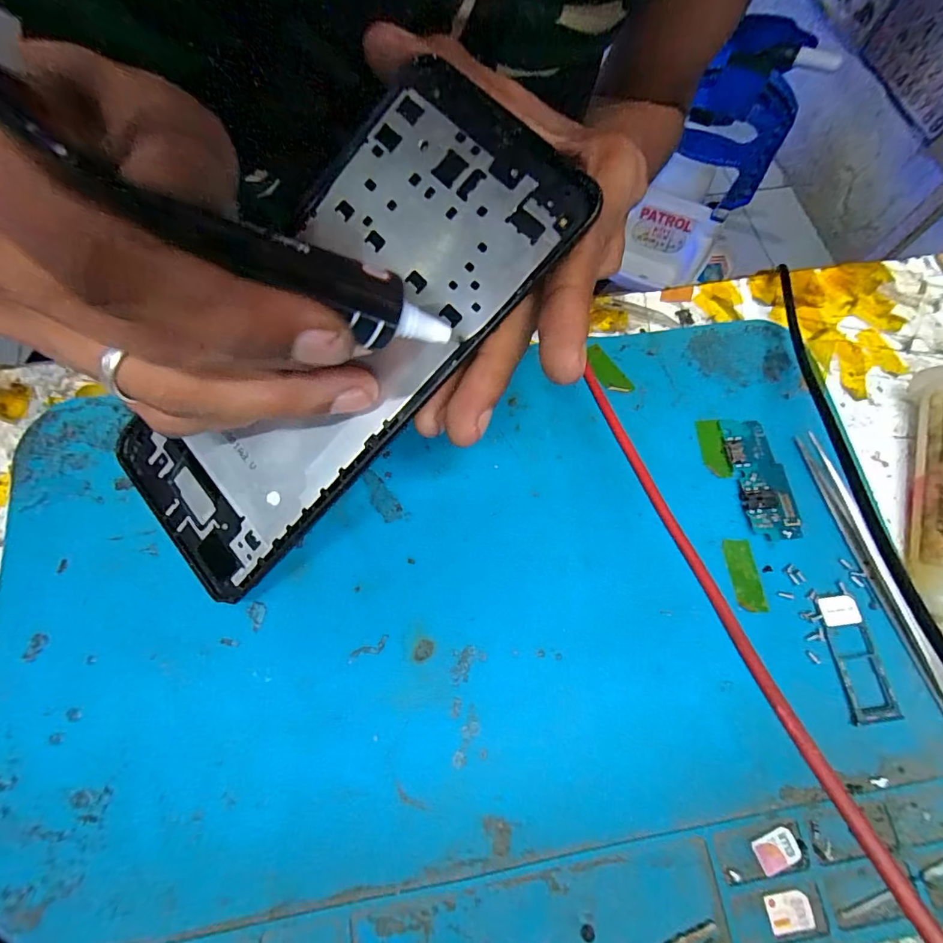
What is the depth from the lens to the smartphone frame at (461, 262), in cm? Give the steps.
Edges: (522, 123), (181, 556)
Actual size across the view ≈ 16.5 cm
Apparent size = √((522 - 181)² + (556 - 123)²) = 551 px
Focal length ≈ 460 px
Distance = focal length × actual size / apparent size = 460 × 16.5 / 551 = 13.8 cm
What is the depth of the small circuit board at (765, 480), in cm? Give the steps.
Edges: (740, 422), (780, 539)
Actual size across the view ≈ 4.5 cm
Apparent size = √((780 - 740)² + (539 - 422)²) = 124 px
Distance = focal length × actual size / apparent size = 460 × 4.5 / 124 = 16.7 cm
